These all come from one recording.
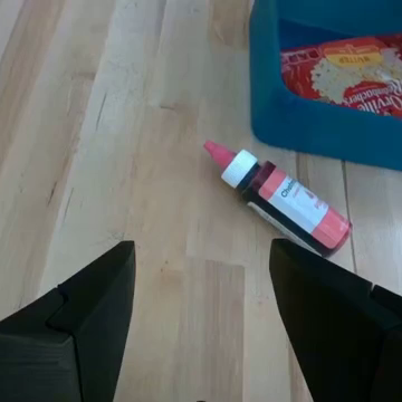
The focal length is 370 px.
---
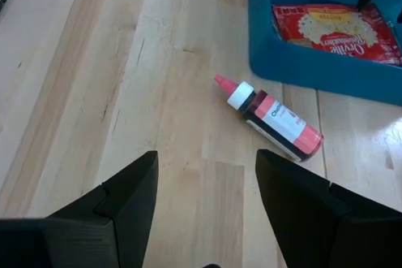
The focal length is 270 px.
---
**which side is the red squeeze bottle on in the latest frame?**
Right

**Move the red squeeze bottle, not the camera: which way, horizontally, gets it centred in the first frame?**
Left

